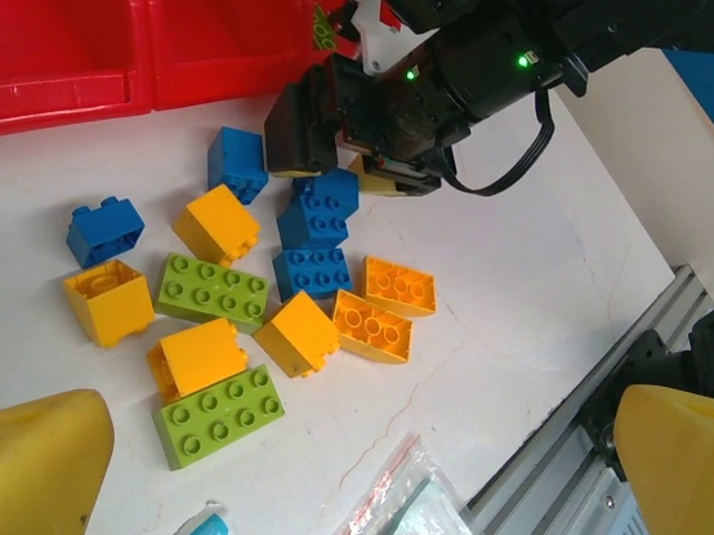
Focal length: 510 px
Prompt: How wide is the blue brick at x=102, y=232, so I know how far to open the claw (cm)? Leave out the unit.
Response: 3.9

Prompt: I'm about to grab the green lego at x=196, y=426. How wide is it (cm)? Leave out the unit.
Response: 3.1

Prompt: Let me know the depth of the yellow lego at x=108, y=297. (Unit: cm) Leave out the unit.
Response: 25.5

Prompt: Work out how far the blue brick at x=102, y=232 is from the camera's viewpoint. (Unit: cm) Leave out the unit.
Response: 26.6

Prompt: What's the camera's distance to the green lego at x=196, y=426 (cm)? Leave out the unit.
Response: 25.9

